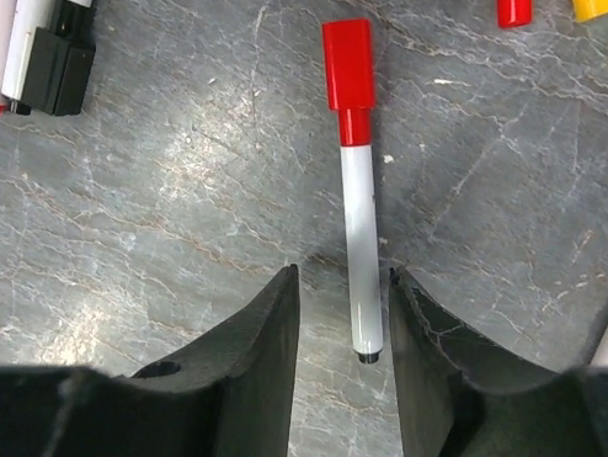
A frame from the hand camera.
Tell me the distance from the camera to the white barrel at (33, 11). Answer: roughly 0.137 meters
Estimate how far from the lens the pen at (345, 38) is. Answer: roughly 0.128 meters
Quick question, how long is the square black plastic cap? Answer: roughly 0.023 meters
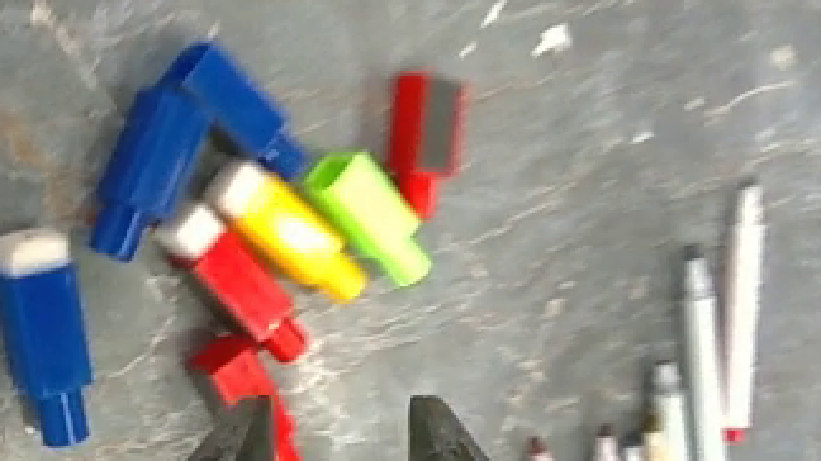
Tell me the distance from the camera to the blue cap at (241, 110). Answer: roughly 0.197 meters
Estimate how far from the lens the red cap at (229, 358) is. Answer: roughly 0.204 meters
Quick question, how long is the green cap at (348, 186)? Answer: roughly 0.036 meters
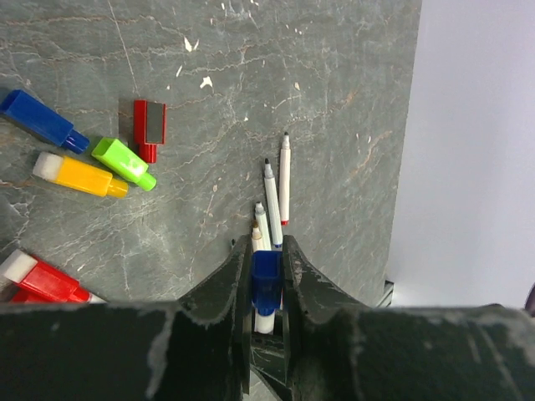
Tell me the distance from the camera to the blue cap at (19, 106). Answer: roughly 0.126 meters
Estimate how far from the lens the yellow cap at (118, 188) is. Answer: roughly 0.167 meters
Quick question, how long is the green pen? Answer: roughly 0.036 meters
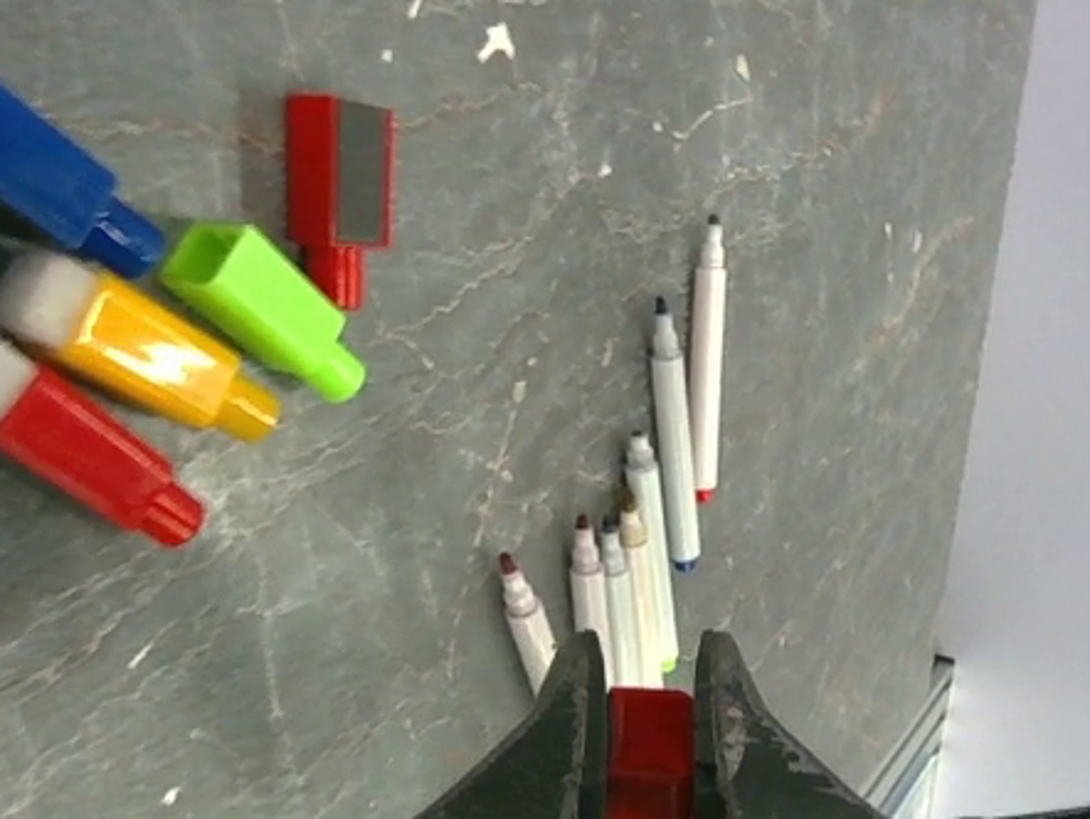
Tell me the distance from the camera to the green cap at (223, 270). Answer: roughly 0.137 meters
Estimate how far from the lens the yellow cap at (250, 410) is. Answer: roughly 0.148 meters
